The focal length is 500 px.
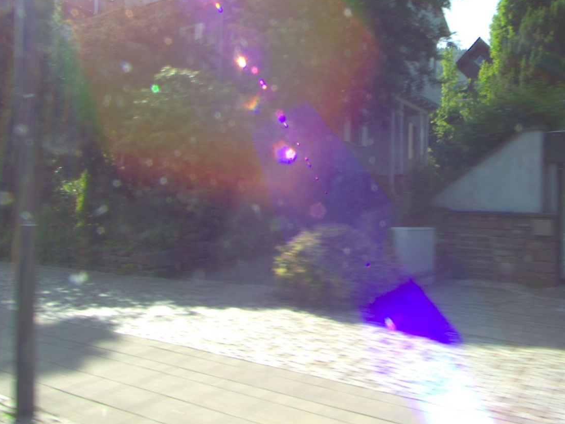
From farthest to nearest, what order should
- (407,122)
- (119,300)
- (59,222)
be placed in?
1. (407,122)
2. (59,222)
3. (119,300)

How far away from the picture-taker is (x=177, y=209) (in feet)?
39.3

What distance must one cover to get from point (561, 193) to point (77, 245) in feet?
36.4

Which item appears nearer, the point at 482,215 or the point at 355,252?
the point at 355,252

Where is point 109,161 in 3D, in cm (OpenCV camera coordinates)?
(-581, -166, 1765)

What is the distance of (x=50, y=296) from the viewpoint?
335 inches

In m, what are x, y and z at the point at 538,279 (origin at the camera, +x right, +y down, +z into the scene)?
(5.18, 1.31, 9.75)

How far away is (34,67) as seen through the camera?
3.92 meters

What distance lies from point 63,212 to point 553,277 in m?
12.6

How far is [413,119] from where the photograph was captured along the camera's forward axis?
24922 mm

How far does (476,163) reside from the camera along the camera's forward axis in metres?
10.8

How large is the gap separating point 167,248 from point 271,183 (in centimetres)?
300

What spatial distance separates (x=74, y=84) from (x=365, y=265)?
38.5ft

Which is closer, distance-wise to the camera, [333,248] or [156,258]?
[333,248]

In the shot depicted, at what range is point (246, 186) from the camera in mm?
12113

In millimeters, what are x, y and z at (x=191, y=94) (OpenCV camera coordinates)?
(-2170, -2718, 12355)

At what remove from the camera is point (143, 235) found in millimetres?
11975

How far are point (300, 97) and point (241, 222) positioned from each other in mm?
4169

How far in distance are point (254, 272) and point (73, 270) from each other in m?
4.34

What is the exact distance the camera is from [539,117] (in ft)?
35.7

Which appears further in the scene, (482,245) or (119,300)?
(482,245)

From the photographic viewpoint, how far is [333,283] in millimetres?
7196

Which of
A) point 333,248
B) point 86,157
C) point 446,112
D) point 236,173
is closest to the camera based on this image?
point 333,248
